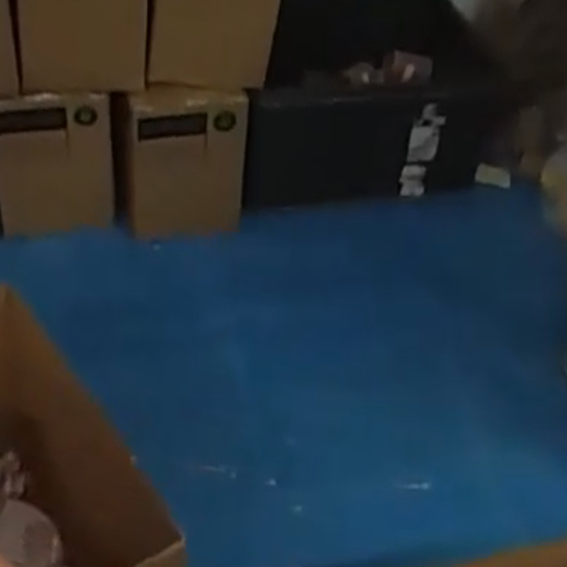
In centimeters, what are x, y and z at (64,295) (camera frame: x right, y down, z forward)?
(-44.9, 2.4, 188.1)

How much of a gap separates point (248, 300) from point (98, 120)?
474 mm

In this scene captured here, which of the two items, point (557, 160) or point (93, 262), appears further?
point (557, 160)

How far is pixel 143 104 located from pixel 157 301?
0.406 m

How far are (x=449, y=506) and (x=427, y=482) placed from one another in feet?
0.248

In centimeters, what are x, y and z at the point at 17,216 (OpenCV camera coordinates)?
(-55.2, -13.9, 189.1)

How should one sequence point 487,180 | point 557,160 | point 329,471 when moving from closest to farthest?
1. point 329,471
2. point 557,160
3. point 487,180

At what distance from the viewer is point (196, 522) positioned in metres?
1.653

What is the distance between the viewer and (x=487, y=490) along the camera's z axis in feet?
5.636

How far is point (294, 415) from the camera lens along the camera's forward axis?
1812 millimetres

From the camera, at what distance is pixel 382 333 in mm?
1891

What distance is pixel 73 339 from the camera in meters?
1.854

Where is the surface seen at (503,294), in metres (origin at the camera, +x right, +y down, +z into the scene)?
(0.454, 0.021, 1.891)

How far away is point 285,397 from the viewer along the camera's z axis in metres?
1.829

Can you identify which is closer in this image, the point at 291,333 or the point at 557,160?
the point at 291,333

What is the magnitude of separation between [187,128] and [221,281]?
0.324 metres

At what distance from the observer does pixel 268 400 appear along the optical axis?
1.827m

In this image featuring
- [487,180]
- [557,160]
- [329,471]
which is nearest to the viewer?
[329,471]

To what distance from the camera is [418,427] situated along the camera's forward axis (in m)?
1.801

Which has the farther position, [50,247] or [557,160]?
[557,160]

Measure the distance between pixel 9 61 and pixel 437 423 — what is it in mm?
1064

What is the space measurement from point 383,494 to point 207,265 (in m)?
0.579

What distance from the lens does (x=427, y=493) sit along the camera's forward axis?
1671mm
